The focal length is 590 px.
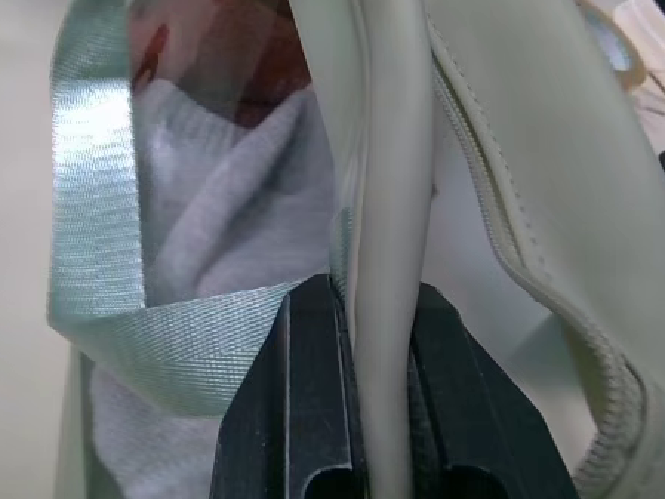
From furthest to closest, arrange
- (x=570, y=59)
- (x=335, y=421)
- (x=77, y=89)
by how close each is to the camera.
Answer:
1. (x=77, y=89)
2. (x=570, y=59)
3. (x=335, y=421)

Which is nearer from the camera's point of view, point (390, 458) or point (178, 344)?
point (390, 458)

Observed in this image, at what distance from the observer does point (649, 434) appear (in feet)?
0.234

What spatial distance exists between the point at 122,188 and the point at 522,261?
3.41 inches

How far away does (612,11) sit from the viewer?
0.621 metres

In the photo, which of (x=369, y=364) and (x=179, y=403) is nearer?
(x=369, y=364)

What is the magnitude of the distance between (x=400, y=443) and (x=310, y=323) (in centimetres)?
1.7

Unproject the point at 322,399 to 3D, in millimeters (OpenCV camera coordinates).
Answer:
(-1, 16, 62)

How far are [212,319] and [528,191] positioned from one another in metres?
0.055

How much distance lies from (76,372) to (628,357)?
157mm

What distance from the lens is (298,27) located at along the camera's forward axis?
10.7 centimetres

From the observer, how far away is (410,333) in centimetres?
7.1

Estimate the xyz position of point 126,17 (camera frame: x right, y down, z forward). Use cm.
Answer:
(-5.4, -6.1, 15.1)

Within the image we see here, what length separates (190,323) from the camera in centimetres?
10.1

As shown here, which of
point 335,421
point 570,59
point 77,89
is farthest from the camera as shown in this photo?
point 77,89

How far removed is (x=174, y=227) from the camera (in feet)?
0.458

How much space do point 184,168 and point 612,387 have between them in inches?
4.38

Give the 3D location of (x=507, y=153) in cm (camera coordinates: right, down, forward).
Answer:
(2.8, -1.5, 9.5)

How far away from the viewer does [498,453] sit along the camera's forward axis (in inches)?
2.31

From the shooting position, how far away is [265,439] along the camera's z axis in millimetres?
60

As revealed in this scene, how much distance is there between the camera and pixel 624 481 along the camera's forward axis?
0.234 feet

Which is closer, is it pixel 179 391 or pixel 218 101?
pixel 179 391
